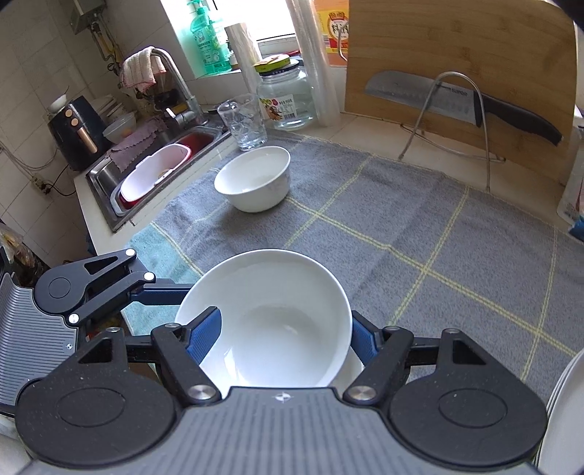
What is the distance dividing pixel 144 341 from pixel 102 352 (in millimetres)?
17

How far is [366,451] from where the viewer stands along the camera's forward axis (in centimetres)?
3.9

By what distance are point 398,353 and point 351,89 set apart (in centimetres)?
42.6

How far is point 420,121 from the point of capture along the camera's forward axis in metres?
0.321

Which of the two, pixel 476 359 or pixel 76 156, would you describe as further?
pixel 76 156

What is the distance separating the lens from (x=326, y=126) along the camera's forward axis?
498 mm

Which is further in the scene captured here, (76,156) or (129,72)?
(76,156)

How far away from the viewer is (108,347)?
0.074 meters

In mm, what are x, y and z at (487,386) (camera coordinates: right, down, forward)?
(53, 35, 49)

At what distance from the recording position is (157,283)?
6.92 inches

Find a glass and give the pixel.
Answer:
(243, 121)

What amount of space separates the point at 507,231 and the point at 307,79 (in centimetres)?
43.8

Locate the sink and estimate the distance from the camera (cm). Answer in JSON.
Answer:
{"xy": [108, 177], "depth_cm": 87.9}

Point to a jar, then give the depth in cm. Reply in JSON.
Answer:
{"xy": [287, 99], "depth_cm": 46.5}

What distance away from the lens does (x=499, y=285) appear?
216 millimetres

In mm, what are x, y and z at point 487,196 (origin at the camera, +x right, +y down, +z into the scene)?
(275, -72, 284)

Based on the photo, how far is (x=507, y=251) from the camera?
23.4 cm

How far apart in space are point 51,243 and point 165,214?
5.809 feet

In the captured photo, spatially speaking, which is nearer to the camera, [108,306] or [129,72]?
[108,306]

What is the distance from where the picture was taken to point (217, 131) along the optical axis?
64.0 cm
